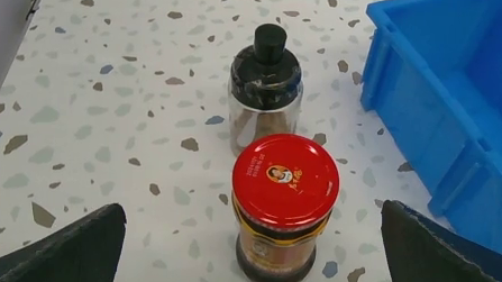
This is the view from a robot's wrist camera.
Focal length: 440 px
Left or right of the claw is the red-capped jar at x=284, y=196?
Right
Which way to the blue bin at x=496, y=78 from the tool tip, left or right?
Right
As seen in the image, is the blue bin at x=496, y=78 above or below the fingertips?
Above
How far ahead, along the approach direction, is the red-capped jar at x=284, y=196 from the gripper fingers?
2.6 in
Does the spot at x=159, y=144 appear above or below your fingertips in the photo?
Above
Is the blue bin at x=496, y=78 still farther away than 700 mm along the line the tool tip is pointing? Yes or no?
No
